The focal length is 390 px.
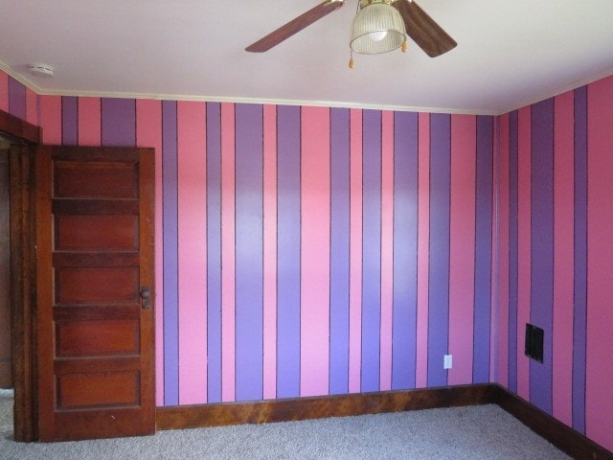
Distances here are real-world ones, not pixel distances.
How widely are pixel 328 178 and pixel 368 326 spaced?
3.79ft

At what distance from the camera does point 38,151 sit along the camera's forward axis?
2.51 meters

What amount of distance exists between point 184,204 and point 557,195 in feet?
8.27

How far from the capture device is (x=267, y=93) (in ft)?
8.81

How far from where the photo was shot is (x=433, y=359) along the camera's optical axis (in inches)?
121

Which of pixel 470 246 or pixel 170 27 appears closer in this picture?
pixel 170 27

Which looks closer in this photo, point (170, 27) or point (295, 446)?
point (170, 27)

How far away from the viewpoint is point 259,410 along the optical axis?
284 centimetres

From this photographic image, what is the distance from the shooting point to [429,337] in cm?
307

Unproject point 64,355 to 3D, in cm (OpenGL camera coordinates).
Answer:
(-161, -83, -261)

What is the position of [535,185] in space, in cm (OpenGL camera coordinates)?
(162, 31, -277)

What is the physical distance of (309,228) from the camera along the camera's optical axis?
2.91m

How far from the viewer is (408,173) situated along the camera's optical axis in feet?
9.91

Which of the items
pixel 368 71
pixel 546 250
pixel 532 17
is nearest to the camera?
pixel 532 17

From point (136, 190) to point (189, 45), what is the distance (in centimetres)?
112

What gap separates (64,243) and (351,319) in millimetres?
2051

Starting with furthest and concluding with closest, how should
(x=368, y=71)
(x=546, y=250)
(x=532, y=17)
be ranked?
(x=546, y=250)
(x=368, y=71)
(x=532, y=17)

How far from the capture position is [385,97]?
9.03ft

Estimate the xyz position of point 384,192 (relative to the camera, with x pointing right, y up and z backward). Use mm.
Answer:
(594, 288, -2994)

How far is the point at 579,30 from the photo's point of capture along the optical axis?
69.1 inches

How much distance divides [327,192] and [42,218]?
190cm

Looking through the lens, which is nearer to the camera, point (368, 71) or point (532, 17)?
point (532, 17)

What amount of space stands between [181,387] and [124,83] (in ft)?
6.81
